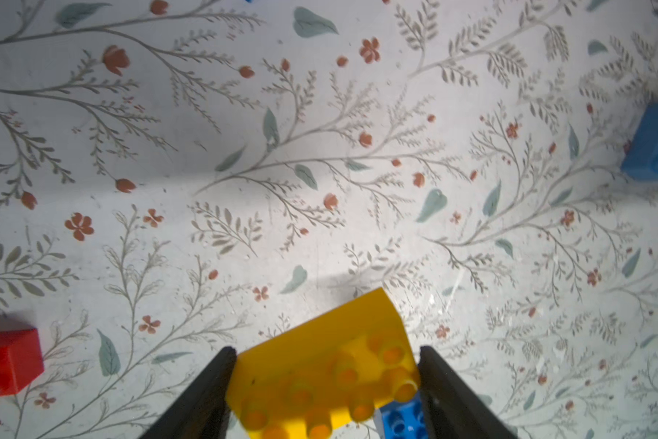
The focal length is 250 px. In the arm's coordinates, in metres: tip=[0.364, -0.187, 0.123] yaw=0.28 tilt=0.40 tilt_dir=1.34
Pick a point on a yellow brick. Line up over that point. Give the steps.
Yellow brick: at (316, 353)
Where the gripper would land: (324, 358)
Error right in the picture ≈ -0.005 m
Error up in the picture ≈ 0.010 m
Picture right, in the arm's axes = (cos(yaw), sin(yaw)) = (cos(0.28), sin(0.28)) = (0.961, 0.276)
Picture up, in the arm's axes = (-sin(yaw), cos(yaw)) = (-0.276, 0.961)
Move = error right · picture right + error up · picture up = -0.005 · (0.961, 0.276) + 0.010 · (-0.276, 0.961) = (-0.008, 0.008) m
New position = tip + move = (0.364, -0.187) + (-0.008, 0.008) = (0.356, -0.179) m
Length of the move = √((-0.008)² + 0.008²) = 0.011 m
Lined up before moving (within 0.02 m)? 0.011 < 0.02, so yes
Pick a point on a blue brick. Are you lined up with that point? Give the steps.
Blue brick: at (401, 419)
Where the gripper would land: (324, 358)
Error right in the picture ≈ 0.051 m
Error up in the picture ≈ -0.062 m
Picture right, in the arm's axes = (cos(yaw), sin(yaw)) = (cos(0.28), sin(0.28)) = (0.961, 0.276)
Picture up, in the arm's axes = (-sin(yaw), cos(yaw)) = (-0.276, 0.961)
Move = error right · picture right + error up · picture up = 0.051 · (0.961, 0.276) + (-0.062) · (-0.276, 0.961) = (0.066, -0.046) m
New position = tip + move = (0.364, -0.187) + (0.066, -0.046) = (0.430, -0.233) m
Length of the move = √(0.066² + (-0.046)²) = 0.080 m
Lined up (within 0.02 m)? 0.080 ≥ 0.02, so no
